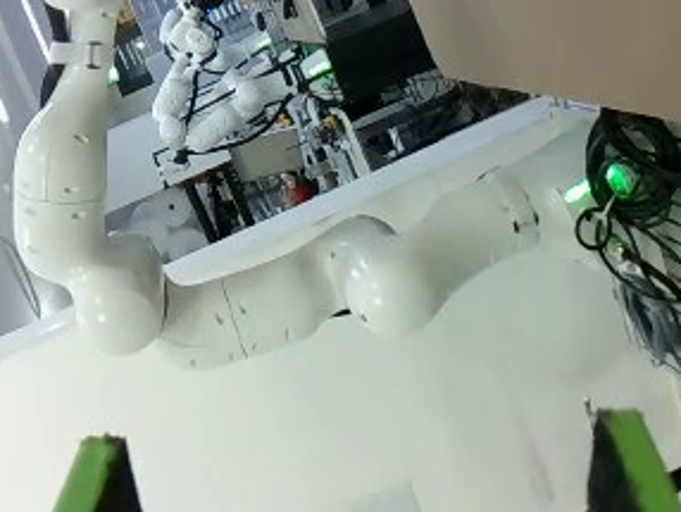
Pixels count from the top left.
what depth is the spot at pixel (646,341) at
A rough figure will do. Reply in plain English.
The camera is 1.2 m from the spot at pixel (646,341).
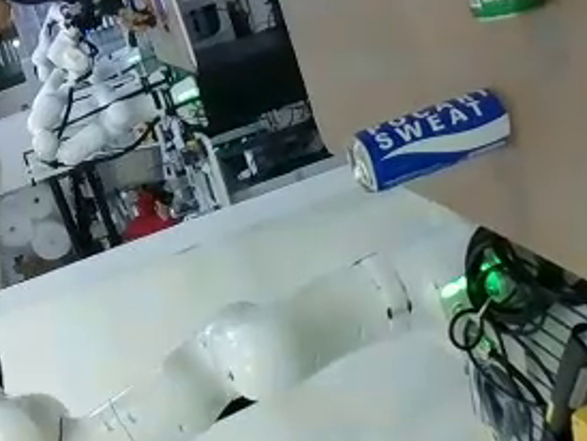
what depth is the spot at pixel (300,195) at
A rough figure will do. Reply in plain English.
The camera is 2.1 m from the spot at pixel (300,195).
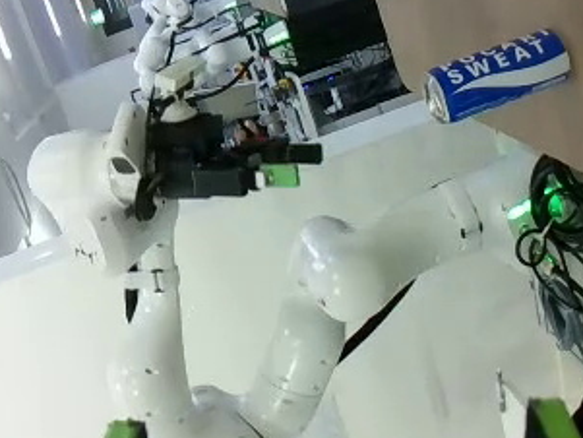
what depth is the spot at pixel (448,344) at
A rough figure will do. Reply in plain English.
The camera is 2.3 m from the spot at pixel (448,344).
